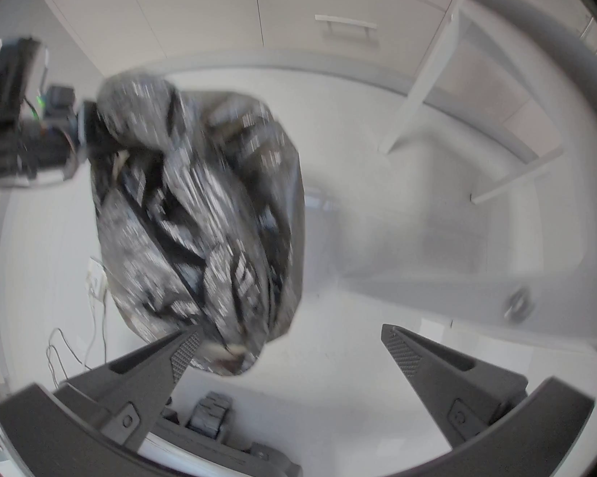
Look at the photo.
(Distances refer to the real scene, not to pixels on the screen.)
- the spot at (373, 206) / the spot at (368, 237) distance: 8 centimetres
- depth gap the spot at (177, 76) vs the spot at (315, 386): 15 centimetres
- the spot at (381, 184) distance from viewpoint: 45 centimetres
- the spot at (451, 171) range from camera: 46 centimetres
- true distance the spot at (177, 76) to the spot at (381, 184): 87 centimetres
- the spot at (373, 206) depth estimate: 44 centimetres
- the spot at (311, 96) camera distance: 49 centimetres
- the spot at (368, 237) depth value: 42 centimetres
